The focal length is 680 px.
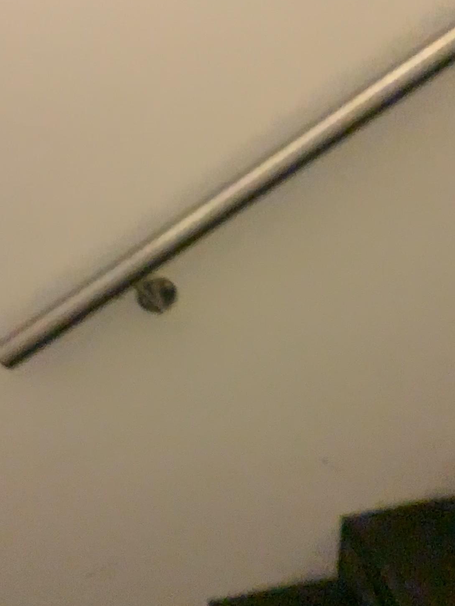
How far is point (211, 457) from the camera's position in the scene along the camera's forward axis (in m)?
1.21

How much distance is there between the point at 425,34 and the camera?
2.95ft

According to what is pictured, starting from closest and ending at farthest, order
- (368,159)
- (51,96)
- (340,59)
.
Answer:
(51,96)
(340,59)
(368,159)

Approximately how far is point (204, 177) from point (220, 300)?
0.20 m

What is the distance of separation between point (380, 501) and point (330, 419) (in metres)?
0.26

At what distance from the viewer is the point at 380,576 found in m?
1.23

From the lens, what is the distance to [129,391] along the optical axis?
110 centimetres

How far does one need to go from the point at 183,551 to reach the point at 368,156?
0.81 metres

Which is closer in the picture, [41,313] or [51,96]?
[51,96]

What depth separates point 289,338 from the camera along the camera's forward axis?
112cm

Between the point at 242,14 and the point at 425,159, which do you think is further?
the point at 425,159

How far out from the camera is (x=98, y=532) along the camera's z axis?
1.23 metres

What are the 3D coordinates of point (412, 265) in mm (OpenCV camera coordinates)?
(299, -60, 1102)

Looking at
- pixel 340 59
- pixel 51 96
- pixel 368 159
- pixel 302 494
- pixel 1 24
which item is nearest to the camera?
pixel 1 24

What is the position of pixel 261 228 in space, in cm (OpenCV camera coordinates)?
(5, -11, 101)

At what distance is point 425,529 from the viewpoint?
4.31 feet

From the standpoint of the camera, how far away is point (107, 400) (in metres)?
1.09

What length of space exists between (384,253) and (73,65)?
55 centimetres

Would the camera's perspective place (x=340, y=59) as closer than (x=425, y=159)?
Yes

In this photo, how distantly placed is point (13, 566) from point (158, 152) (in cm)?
79

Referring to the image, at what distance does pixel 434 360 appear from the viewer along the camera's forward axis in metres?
1.23

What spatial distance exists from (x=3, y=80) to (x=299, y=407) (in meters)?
0.71

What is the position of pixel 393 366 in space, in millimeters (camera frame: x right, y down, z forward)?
(292, 111, 1207)
